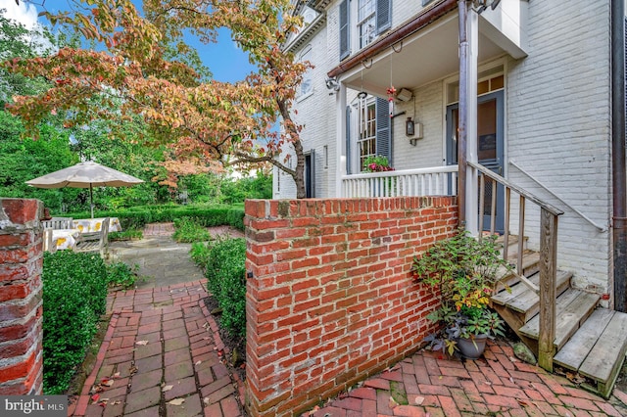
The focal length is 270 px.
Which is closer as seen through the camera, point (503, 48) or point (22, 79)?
point (503, 48)

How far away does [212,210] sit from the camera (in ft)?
38.3

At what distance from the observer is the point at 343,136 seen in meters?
4.91

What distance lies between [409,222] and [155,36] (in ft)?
16.1

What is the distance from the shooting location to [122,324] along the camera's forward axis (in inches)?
121

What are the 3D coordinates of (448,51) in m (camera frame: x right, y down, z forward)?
(1.99, -2.33, 4.04)

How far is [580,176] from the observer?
342 centimetres

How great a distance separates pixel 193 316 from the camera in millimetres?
3283

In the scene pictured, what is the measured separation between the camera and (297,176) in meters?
6.46

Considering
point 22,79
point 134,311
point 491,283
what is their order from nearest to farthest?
1. point 491,283
2. point 134,311
3. point 22,79

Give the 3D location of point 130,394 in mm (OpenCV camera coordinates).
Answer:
(-1365, 1394, 2039)

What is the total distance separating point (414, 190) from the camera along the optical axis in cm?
392

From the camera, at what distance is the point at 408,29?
352 centimetres

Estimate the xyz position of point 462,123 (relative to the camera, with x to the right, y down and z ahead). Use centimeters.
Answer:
(166, -94, 303)

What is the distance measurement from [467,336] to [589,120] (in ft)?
10.2

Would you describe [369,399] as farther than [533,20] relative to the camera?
No

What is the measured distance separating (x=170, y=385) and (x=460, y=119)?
3.76 m

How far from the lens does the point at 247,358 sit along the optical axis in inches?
74.7

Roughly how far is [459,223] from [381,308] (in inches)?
54.0

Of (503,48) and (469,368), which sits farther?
(503,48)

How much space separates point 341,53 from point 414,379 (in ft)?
22.9

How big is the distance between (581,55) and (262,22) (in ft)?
17.7

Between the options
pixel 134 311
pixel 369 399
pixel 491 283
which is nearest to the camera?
pixel 369 399
